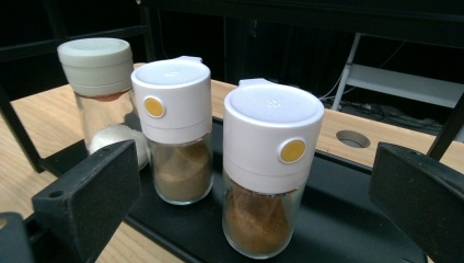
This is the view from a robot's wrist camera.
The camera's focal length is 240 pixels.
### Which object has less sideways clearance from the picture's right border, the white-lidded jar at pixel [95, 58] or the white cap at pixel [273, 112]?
the white cap

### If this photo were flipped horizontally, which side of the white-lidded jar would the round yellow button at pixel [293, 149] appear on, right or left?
left

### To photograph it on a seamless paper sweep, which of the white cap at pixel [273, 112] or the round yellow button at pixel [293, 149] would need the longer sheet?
the white cap

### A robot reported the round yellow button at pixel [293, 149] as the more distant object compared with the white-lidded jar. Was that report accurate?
no

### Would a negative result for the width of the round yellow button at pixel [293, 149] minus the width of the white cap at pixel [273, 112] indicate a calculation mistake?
no

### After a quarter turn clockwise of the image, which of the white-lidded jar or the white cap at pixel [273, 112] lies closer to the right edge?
the white-lidded jar

